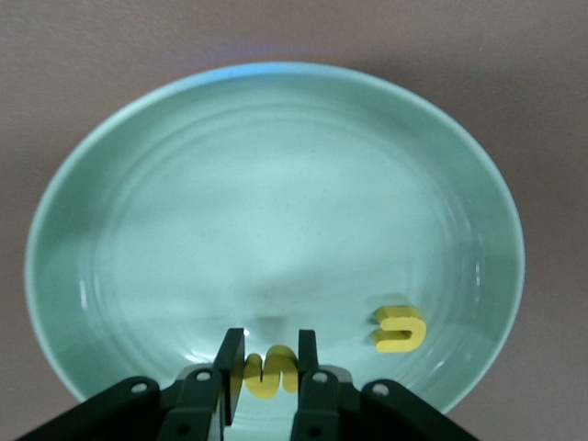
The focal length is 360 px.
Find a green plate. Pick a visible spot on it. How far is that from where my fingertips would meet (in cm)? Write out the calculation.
Where the fingertips would meet: pixel (272, 351), depth ~ 16.4 cm
Green plate: pixel (276, 184), depth ~ 14.5 cm
Forward = object depth - fingertip depth = 14.5 - 16.4 = -1.9 cm
Right of the fingertips ~ 0.3 cm
Down from the fingertips ~ -7.5 cm
Straight-line distance = sqrt(forward**2 + right**2 + down**2) = sqrt((-1.9)**2 + 0.3**2 + (-7.5)**2) = 7.7 cm
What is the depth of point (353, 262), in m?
0.163
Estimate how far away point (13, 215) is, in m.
0.147
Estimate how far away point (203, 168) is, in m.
0.139
